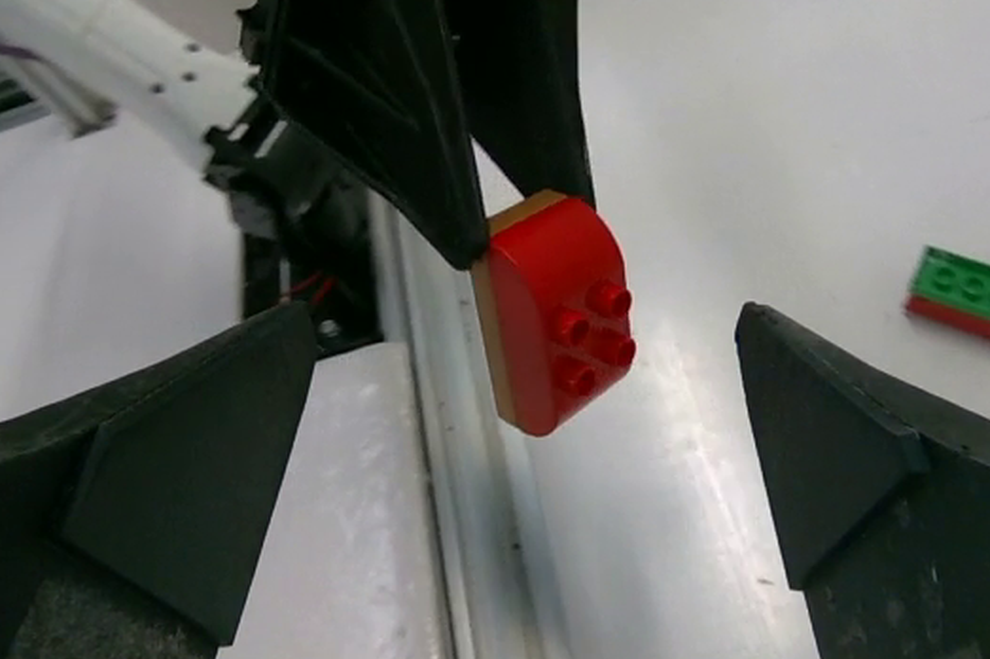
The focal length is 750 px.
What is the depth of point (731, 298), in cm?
49.1
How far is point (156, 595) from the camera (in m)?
0.092
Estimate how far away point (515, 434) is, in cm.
46.9
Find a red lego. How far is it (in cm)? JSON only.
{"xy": [555, 300], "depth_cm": 18.8}
